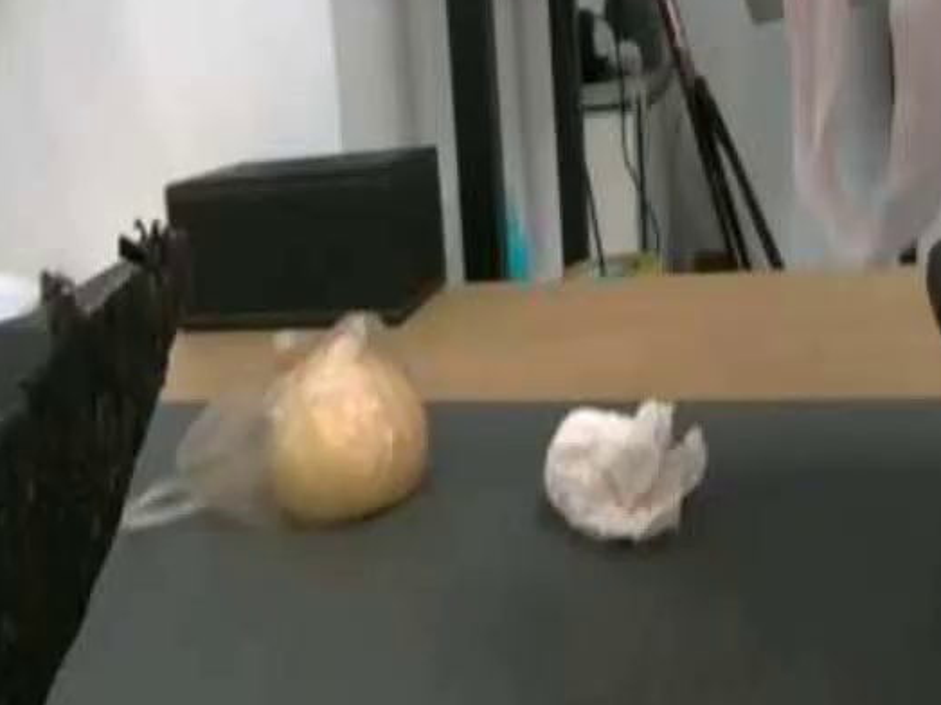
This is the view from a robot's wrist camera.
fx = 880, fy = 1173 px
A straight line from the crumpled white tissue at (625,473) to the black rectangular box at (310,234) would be 380 mm long.
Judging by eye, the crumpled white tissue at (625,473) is 348 mm from the camera.
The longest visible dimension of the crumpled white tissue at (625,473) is 69 mm.
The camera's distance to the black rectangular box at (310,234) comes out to 669 mm.
